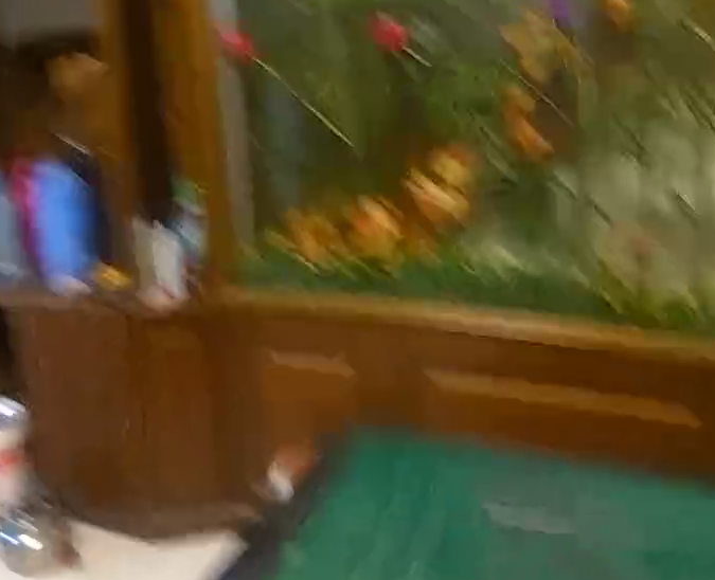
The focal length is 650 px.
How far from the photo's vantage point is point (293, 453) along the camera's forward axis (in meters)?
1.694

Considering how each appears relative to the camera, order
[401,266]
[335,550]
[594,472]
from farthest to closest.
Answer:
[401,266], [594,472], [335,550]

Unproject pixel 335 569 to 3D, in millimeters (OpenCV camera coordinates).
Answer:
(-14, 277, 610)

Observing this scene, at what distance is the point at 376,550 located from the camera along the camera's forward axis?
64.5cm

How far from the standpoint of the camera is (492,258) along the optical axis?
1.535m

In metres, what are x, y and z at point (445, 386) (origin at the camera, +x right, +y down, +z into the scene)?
(0.213, 0.222, 1.533)

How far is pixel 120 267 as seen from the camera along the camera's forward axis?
5.680 feet

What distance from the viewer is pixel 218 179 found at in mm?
1613

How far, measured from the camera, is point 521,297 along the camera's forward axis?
1.526m

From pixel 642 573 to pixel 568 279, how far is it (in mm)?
952

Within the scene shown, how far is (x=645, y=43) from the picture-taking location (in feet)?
4.289

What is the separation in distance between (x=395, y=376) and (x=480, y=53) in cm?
78.7

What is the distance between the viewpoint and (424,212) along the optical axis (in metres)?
1.540

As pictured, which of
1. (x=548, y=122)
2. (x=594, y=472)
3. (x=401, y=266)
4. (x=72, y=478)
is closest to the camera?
(x=594, y=472)

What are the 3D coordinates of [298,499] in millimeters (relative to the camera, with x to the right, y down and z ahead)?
(-65, 244, 733)

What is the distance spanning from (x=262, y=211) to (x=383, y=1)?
24.57 inches

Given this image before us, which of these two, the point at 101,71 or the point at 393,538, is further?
the point at 101,71

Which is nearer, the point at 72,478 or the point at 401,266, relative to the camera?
the point at 401,266

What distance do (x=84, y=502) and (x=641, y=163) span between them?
179.9 cm

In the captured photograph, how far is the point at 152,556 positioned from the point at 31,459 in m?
0.509

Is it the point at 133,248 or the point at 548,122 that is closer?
the point at 548,122

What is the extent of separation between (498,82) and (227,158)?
0.703 metres

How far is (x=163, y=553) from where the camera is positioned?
1.715 meters
